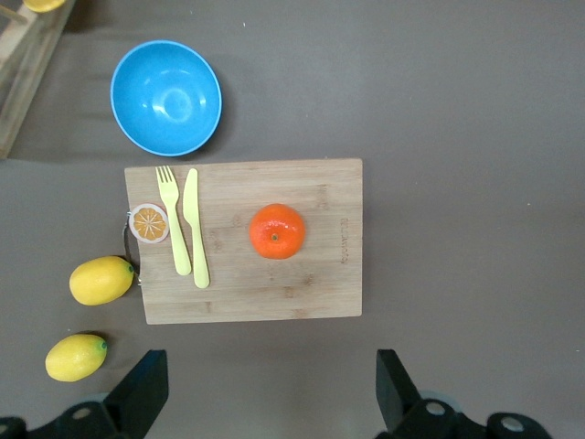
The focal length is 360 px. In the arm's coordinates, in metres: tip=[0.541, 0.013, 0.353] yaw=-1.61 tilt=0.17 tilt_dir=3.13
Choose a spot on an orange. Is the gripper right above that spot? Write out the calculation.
Orange: at (277, 226)
Where the gripper would land: (286, 211)
Error right in the picture: about -0.011 m
Error up in the picture: about -0.014 m
Picture right, in the arm's axes = (cos(yaw), sin(yaw)) = (cos(-1.61), sin(-1.61)) = (-0.039, -0.999)
Picture up, in the arm's axes = (-sin(yaw), cos(yaw)) = (0.999, -0.039)
Move = error right * picture right + error up * picture up = -0.011 * (-0.039, -0.999) + (-0.014) * (0.999, -0.039) = (-0.014, 0.012) m
Goal = tip + move = (0.541, 0.013) + (-0.014, 0.012) = (0.527, 0.025) m
Length of the move = sqrt((-0.014)^2 + 0.012^2) = 0.018 m
Lined up (within 0.02 m)? 0.018 < 0.02, so yes
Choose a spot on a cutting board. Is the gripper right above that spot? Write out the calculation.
Cutting board: at (315, 283)
Where the gripper would land: (286, 211)
Error right in the picture: about 0.040 m
Error up in the picture: about -0.119 m
Picture right, in the arm's axes = (cos(yaw), sin(yaw)) = (cos(-1.61), sin(-1.61)) = (-0.039, -0.999)
Picture up, in the arm's axes = (-sin(yaw), cos(yaw)) = (0.999, -0.039)
Move = error right * picture right + error up * picture up = 0.040 * (-0.039, -0.999) + (-0.119) * (0.999, -0.039) = (-0.120, -0.035) m
Goal = tip + move = (0.541, 0.013) + (-0.120, -0.035) = (0.421, -0.022) m
Length of the move = sqrt((-0.120)^2 + (-0.035)^2) = 0.125 m
Lined up (within 0.02 m)? 0.125 >= 0.02, so no
